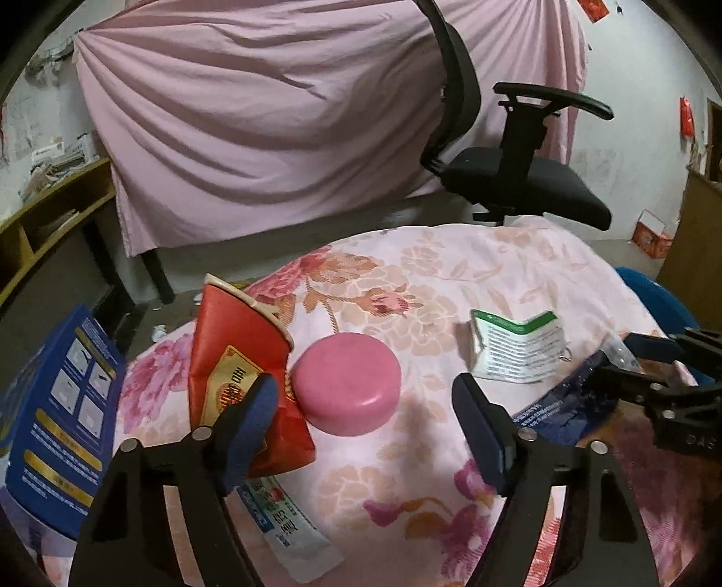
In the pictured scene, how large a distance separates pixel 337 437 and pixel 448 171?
0.612 meters

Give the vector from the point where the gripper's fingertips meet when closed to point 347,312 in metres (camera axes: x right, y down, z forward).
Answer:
(-0.010, -0.029, 0.057)

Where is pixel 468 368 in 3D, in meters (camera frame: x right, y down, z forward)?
(0.063, 0.038, 0.153)

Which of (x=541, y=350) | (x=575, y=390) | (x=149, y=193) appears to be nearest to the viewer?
(x=575, y=390)

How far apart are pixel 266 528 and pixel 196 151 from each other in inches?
37.88

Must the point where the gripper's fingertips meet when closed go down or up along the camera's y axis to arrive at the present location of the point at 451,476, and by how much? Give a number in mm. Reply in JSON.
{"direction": "down", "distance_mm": 44}

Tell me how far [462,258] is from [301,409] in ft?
0.560

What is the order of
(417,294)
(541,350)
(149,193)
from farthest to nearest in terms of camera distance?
(149,193) → (417,294) → (541,350)

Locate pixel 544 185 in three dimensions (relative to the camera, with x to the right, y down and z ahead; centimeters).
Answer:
(36.8, -23.9, 43.1)

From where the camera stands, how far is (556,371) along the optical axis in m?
0.141

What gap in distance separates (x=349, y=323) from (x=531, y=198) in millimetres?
493

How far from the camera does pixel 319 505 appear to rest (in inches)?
3.81

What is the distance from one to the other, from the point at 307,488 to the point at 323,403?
42 millimetres

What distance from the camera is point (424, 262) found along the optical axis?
21.8 centimetres

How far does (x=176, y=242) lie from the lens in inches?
33.15

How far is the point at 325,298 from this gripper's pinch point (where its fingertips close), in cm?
8.2

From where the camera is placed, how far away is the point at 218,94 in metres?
0.581

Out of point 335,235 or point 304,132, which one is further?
point 335,235

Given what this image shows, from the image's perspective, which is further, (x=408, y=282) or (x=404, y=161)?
(x=404, y=161)

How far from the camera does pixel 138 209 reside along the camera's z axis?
71.0 cm

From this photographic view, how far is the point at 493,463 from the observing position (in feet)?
0.203

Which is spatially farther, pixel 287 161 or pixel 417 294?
pixel 287 161

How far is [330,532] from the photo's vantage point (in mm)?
87

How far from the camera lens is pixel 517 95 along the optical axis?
324 millimetres

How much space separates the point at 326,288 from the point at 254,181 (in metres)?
0.774

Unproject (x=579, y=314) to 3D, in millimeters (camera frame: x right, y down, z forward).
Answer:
(174, 8, 172)

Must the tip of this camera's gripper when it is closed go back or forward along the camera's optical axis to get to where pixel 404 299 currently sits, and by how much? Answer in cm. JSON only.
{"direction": "forward", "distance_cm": 6.5}
